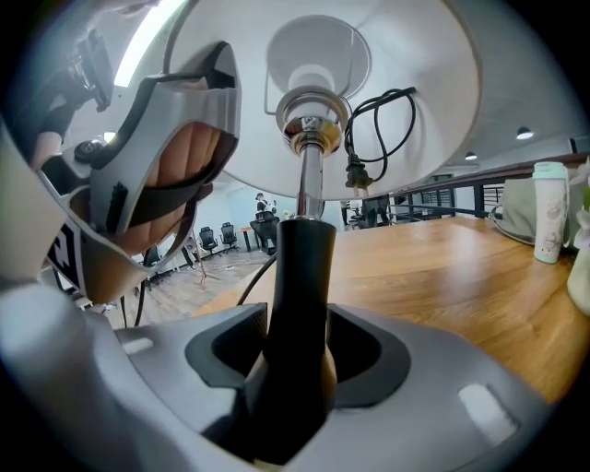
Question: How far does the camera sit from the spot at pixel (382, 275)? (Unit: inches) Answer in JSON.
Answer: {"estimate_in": 10.0}

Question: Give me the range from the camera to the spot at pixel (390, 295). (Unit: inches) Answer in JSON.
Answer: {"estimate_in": 7.5}

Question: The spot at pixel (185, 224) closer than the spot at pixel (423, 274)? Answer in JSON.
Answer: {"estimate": true}

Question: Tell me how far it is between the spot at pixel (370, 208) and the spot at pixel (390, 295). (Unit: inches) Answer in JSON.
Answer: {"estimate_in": 98.4}

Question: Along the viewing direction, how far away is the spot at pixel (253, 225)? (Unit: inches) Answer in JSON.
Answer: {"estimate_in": 85.5}

